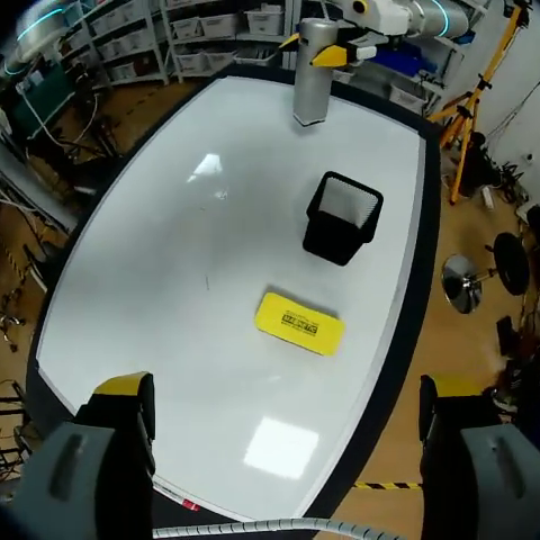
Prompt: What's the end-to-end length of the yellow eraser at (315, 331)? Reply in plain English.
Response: I'd guess 11.0 cm.

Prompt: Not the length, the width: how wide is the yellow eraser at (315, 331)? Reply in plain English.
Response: Something like 4.6 cm.

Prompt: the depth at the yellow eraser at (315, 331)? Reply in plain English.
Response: About 28.8 cm from the camera.

